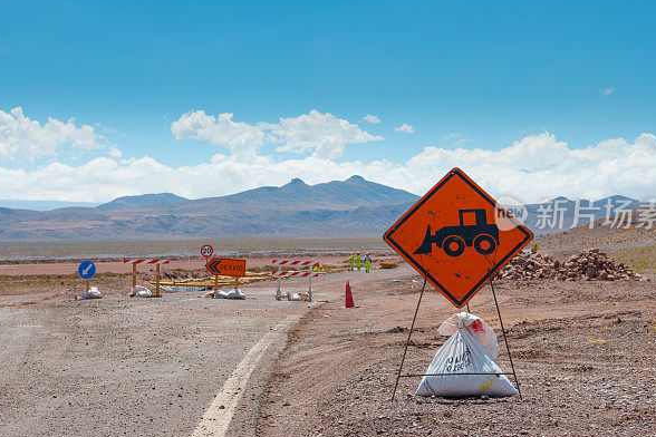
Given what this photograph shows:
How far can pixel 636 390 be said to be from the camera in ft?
22.3

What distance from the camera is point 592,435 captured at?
5.36m

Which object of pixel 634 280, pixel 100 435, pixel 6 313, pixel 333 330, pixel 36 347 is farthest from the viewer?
pixel 634 280

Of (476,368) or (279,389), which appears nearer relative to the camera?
(476,368)

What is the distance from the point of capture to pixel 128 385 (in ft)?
27.4

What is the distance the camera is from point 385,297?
78.0 feet

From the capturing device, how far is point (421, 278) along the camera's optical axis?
3128cm

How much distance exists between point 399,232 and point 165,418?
3.11m

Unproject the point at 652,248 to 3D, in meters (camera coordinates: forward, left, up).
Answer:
(52.38, -25.32, -2.32)

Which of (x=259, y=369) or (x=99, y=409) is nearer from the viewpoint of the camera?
(x=99, y=409)

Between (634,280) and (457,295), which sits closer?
(457,295)

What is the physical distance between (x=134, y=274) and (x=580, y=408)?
18733mm

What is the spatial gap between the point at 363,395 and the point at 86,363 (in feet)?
16.4

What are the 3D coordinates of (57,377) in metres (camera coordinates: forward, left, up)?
(8.85, 3.74, -2.20)

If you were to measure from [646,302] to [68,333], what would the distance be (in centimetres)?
1391

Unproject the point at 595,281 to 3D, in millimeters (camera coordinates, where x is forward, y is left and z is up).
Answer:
(23965, -9586, -2268)

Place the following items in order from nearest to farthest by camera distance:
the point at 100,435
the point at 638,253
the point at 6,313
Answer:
the point at 100,435 < the point at 6,313 < the point at 638,253

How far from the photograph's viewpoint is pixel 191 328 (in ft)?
46.2

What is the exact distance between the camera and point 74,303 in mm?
19548

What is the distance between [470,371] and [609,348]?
3905 mm

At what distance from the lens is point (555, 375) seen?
7933 mm

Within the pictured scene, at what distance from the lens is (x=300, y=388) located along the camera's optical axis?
8189 millimetres

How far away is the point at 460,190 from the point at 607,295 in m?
14.1
